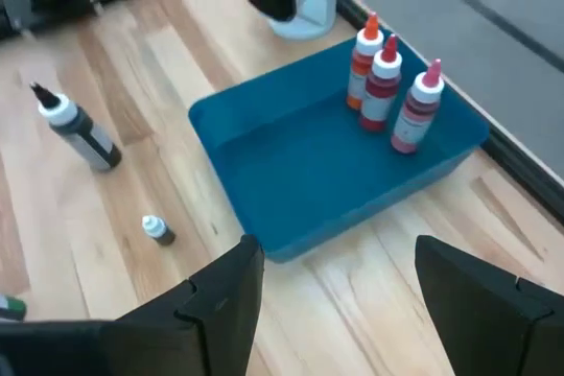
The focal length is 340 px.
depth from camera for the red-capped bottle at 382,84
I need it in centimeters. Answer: around 33.8 centimeters
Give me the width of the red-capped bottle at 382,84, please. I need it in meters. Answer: around 0.032 meters
